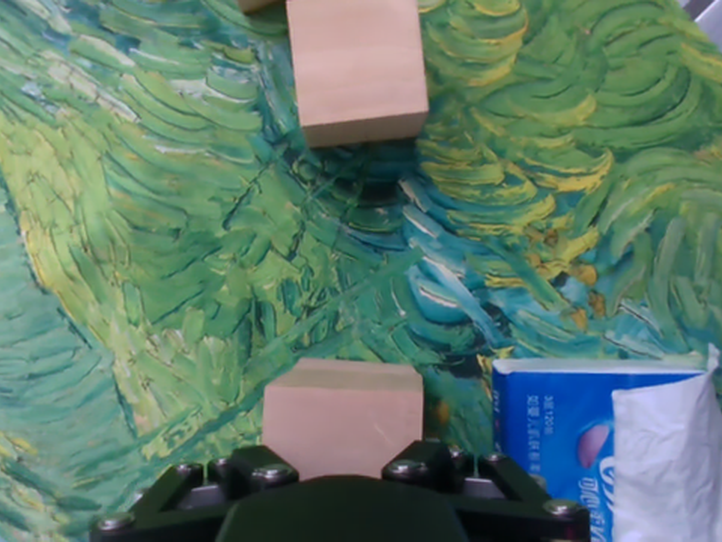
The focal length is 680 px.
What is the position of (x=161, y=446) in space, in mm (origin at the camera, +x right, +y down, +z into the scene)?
(-106, 93, 362)

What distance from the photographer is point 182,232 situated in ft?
1.198

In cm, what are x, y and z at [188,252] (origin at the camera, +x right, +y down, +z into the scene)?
(-9.3, -1.0, 36.5)

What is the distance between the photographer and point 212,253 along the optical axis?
1.198ft

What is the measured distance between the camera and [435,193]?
1.211ft

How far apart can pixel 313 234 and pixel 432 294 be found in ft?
0.236

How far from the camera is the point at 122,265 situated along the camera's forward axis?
36.4 centimetres

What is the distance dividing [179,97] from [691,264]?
0.953 ft

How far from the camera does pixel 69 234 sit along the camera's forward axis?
1.189ft

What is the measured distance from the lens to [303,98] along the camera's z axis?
0.312 metres

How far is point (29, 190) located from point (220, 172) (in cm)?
10.2

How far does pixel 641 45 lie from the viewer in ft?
1.225

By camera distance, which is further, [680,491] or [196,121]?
[196,121]

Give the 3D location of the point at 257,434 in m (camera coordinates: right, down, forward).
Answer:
(-0.055, 0.087, 0.363)

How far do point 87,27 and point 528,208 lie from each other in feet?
0.847

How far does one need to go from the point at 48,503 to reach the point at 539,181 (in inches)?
12.32

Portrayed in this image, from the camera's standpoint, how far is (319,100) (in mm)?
313

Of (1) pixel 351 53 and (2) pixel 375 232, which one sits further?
(2) pixel 375 232

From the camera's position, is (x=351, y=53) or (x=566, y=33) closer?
(x=351, y=53)

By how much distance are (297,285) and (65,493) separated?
0.164m

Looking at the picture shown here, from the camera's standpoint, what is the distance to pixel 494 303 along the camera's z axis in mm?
367
